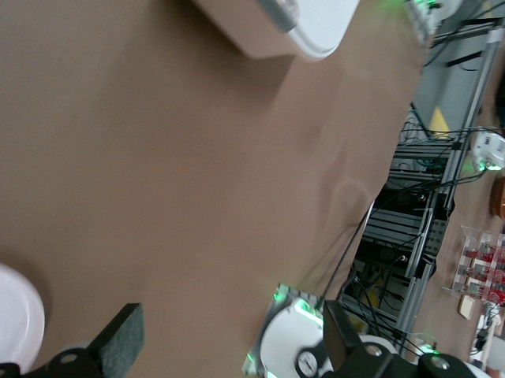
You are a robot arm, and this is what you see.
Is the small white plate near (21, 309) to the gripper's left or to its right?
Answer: Confirmed: left.
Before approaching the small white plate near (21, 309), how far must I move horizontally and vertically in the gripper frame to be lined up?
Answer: Move 26.7 cm to the left and 9.3 cm down.
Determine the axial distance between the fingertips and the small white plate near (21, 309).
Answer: Around 18.8 cm to go.
